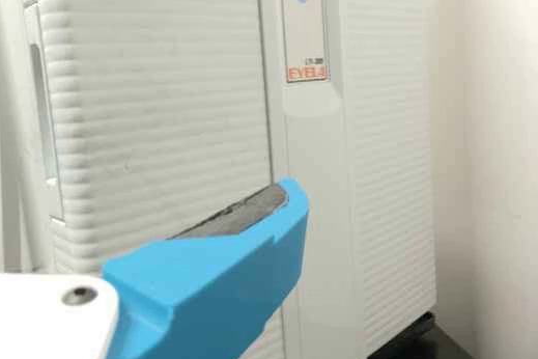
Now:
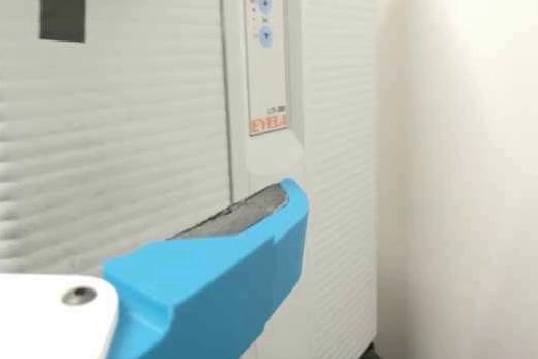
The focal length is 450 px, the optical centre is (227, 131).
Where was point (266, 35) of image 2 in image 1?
out of view
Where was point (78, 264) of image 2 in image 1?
[131, 167]
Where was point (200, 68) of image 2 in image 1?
[237, 16]
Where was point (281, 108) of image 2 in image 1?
[319, 60]
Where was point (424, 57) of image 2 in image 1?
[479, 23]
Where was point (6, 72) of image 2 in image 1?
[75, 4]
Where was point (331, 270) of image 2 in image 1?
[377, 225]
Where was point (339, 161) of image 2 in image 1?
[384, 119]
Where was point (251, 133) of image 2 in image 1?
[288, 79]
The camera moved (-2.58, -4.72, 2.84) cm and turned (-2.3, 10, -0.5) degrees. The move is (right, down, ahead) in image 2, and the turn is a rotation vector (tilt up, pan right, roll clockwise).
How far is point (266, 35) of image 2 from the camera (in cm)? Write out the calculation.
Match in image 1: out of view, so can't triangulate
Estimated depth ≈ 27.4 cm
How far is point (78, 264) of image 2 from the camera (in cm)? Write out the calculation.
Match in image 1: (131, 167)
Lens distortion: small
Corrected for the turn = (131, 167) rotated by (2.3, -10, 0.5) degrees = (45, 149)
Parallax in y = 149 − 264 = -115 px
Pixels from centre = 149 − 131 = 18 px
Depth = (focal length × move down − pixels from centre × move ahead) / parallax = (450 × (-4.72) − 18 × 2.84) / (-115) = (-2124 − 51.12) / (-115) = -2175.12 / (-115) = 18.9 cm
